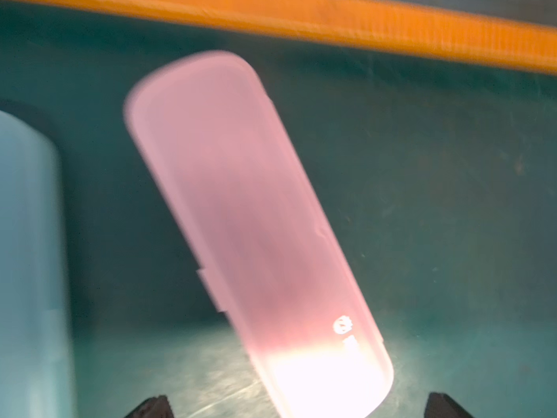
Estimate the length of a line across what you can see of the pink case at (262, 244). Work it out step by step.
True size ~ 8.1 cm
Edges: (200, 275), (325, 214)
Size in the image = sqrt((325 - 200)**2 + (275 - 214)**2) = 139 px
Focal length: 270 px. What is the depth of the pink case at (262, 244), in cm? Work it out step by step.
Distance = focal length * true size / size in the image = 270 * 8.1 / 139 = 15.7 cm
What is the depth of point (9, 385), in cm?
13.8
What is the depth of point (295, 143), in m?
0.166
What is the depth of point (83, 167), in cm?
14.4
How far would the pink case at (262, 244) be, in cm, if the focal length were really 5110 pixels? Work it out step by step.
Distance = focal length * true size / size in the image = 5110 * 8.1 / 139 = 297.8 cm
